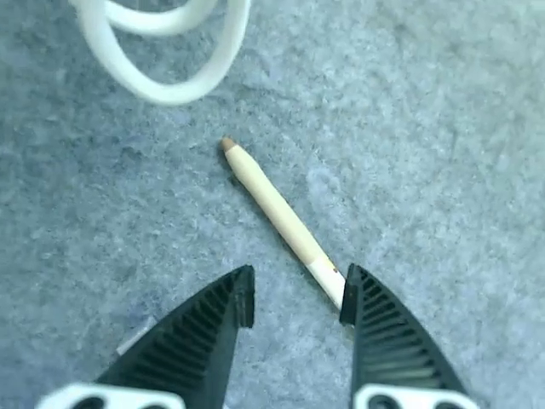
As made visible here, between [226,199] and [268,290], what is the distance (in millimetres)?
48

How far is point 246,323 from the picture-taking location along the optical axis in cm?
12.1

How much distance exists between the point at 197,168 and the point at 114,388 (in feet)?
0.373

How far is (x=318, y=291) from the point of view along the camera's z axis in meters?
0.187

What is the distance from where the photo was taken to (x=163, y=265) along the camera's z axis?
0.578 ft

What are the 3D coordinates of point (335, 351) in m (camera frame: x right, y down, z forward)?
(0.026, 0.072, 0.189)

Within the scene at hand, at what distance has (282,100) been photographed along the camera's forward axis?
18.1cm

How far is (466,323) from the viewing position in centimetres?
19.8

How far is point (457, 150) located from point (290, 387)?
143 mm

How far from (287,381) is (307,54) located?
0.514ft

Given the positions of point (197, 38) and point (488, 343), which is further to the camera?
point (488, 343)

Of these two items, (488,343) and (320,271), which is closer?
(320,271)

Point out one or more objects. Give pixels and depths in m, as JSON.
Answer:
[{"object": "grey carpet", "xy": [443, 128], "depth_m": 0.192}, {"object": "pencil", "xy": [277, 214], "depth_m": 0.175}]

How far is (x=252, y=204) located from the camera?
0.181 meters

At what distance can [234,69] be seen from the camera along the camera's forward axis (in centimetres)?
17.7

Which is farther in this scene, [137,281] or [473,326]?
[473,326]

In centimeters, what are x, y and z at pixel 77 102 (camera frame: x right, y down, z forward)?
(-9.0, -4.5, 16.9)

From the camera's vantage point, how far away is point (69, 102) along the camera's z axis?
0.552 feet
